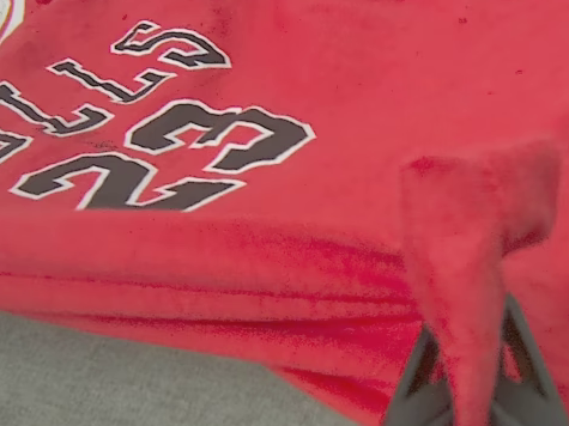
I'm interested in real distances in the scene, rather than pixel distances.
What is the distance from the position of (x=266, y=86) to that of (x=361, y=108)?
0.052 m

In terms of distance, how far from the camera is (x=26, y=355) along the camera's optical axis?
9.13 inches

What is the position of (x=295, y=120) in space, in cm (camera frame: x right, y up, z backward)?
(0.5, 3.8, -25.6)

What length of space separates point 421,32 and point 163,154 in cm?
12.5

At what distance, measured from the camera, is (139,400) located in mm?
201

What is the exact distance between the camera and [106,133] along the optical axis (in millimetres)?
287

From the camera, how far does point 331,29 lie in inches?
11.31

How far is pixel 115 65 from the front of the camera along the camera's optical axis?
32.8 centimetres

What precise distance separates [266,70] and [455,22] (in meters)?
0.090

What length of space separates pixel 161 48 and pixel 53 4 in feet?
0.278

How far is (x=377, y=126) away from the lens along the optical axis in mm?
234

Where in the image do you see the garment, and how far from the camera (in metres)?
(376, 90), 0.256 metres

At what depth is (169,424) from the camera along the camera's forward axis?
19.1cm

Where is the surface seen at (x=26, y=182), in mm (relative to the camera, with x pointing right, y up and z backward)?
(-96, 11, -268)

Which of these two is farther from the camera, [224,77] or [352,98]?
[224,77]

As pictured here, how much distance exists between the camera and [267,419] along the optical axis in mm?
178
